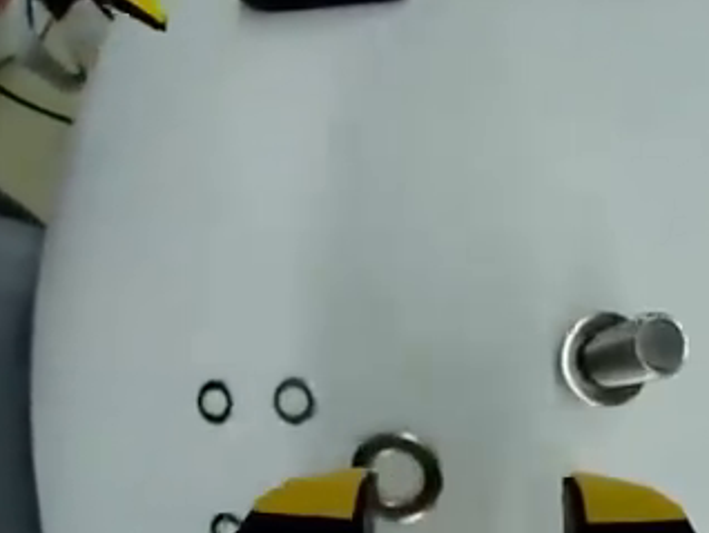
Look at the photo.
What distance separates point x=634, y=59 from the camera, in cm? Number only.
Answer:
19.5
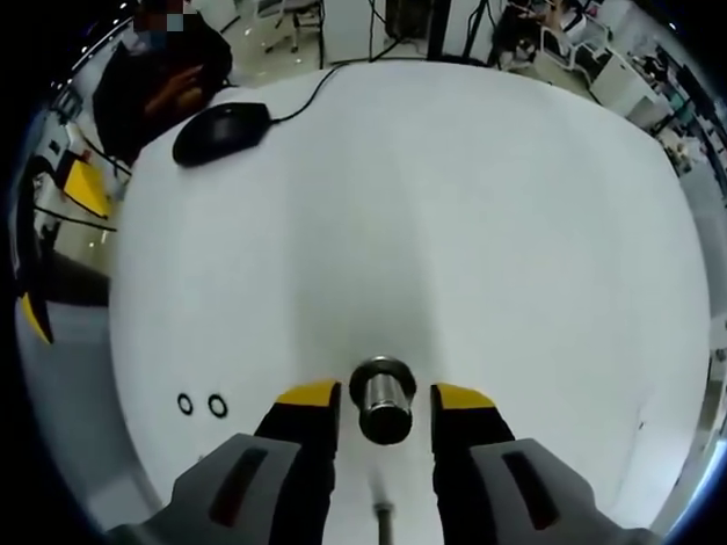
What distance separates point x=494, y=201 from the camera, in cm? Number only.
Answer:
15.8
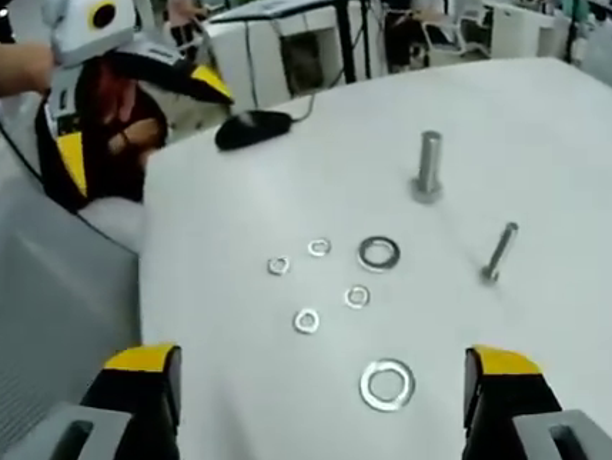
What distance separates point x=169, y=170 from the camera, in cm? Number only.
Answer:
38.6
